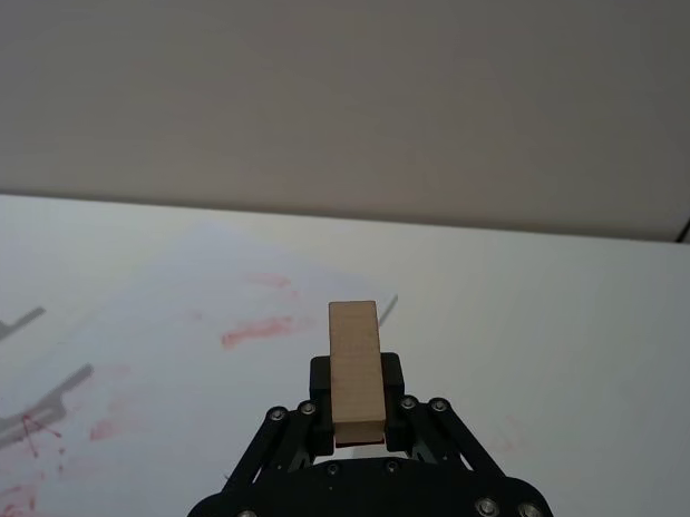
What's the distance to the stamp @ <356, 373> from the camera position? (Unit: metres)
0.157 metres or so.
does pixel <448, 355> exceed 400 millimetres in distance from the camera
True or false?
False.
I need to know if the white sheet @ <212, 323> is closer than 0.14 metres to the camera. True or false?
False.
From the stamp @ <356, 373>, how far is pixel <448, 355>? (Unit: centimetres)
It comes to 16.2 centimetres.
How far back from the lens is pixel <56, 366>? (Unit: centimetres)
32.0 centimetres, roughly.
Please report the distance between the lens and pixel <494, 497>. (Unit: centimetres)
I'd estimate 10.2 centimetres.
